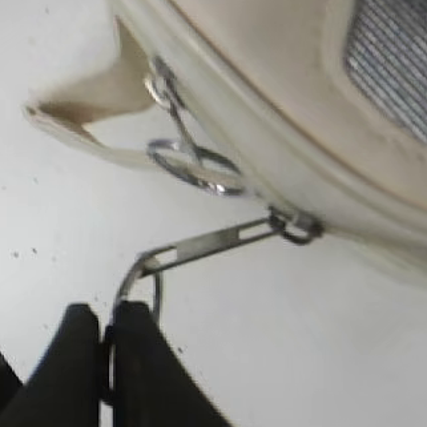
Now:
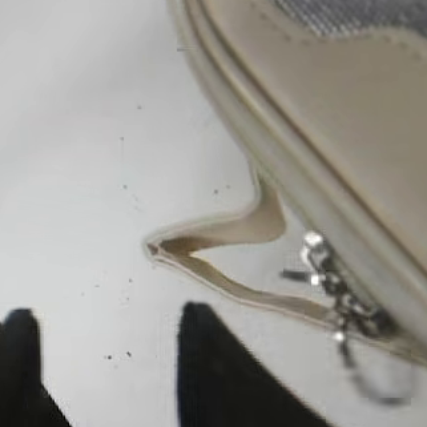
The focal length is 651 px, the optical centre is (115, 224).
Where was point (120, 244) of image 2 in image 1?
[8, 116]
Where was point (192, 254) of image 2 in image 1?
[79, 127]
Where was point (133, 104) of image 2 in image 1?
out of view
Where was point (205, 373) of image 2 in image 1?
on the gripper
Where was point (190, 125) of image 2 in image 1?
out of view
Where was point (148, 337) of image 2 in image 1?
[33, 203]
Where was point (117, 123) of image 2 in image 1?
[9, 1]
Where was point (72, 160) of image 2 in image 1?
out of view
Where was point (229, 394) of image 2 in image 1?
on the gripper
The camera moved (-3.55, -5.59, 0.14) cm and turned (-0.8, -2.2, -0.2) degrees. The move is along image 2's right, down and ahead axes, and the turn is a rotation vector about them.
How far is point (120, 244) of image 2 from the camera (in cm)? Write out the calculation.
Match in image 1: (8, 116)
Lens distortion: small
Corrected for the turn = (8, 116) rotated by (0.8, 2.2, 0.2) degrees = (34, 107)
Shift in y = 107 - 244 = -137 px
Pixels from centre = 107 - 224 = -117 px
Depth = (focal length × move down - pixels from centre × move ahead) / shift = (651 × (-5.59) - (-117) × 0.14) / (-137) = (-3639.09 - (-16.38)) / (-137) = -3622.71 / (-137) = 26.4 cm
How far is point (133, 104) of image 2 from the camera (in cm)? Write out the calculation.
Match in image 1: out of view, so can't triangulate
Depth ≈ 27.9 cm
